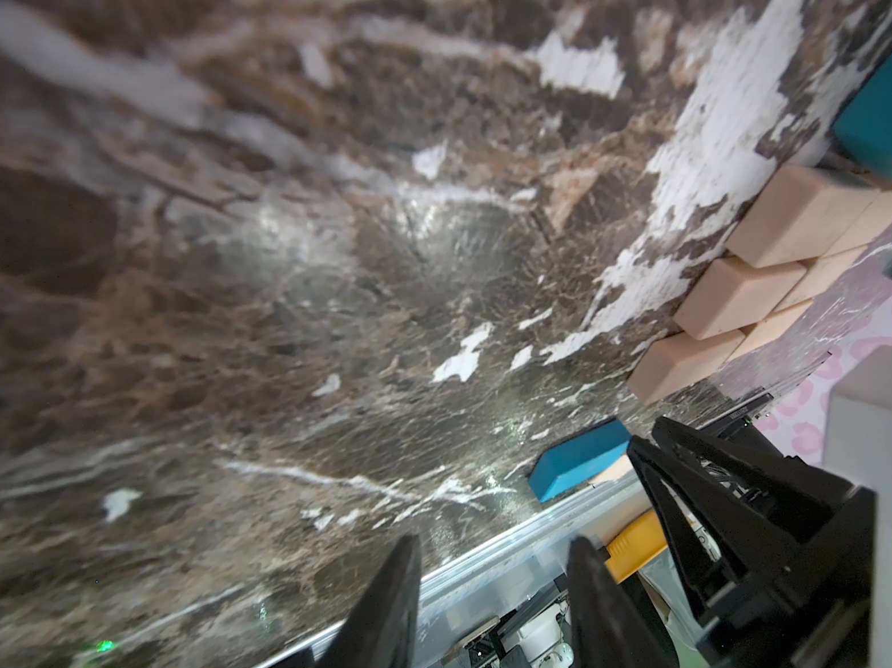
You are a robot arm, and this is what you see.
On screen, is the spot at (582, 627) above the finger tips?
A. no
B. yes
A. no
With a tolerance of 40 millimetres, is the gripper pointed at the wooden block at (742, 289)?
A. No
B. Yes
A. No
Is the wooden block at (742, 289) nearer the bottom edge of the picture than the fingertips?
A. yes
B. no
B. no
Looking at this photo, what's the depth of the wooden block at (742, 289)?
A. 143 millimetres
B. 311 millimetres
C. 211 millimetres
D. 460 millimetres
A. 143 millimetres
